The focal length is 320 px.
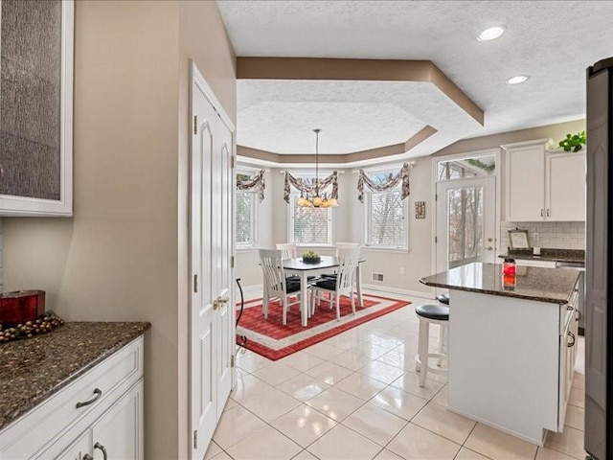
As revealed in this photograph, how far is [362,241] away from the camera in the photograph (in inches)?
263

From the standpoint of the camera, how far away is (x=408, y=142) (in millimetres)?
5406

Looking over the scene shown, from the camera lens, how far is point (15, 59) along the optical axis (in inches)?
44.4

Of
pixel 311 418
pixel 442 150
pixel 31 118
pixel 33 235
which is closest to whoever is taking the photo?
pixel 31 118

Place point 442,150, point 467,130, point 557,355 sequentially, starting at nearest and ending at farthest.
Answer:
point 557,355, point 467,130, point 442,150

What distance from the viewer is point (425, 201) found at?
18.8ft

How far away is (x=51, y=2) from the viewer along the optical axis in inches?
51.3

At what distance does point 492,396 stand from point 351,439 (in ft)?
3.18

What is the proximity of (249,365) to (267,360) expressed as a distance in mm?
192

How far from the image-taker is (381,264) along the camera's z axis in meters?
6.38

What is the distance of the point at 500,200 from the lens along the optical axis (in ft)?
15.6

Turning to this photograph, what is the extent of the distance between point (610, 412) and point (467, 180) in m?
4.94

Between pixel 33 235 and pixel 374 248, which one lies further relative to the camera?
pixel 374 248

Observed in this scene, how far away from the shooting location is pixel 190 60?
152cm

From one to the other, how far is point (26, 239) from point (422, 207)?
18.0 ft

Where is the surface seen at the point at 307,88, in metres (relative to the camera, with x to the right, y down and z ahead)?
(0.01, -1.27, 2.88)

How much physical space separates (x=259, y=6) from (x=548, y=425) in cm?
314

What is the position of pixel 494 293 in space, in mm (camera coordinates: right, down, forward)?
(1190, 403, 2018)

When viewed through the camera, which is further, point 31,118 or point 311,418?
point 311,418

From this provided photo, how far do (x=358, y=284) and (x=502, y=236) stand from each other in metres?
2.26

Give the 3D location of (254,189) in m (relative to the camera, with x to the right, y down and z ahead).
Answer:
(-1.06, -0.82, 6.45)

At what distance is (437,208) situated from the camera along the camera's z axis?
18.2 ft

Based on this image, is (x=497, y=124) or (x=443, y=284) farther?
(x=497, y=124)
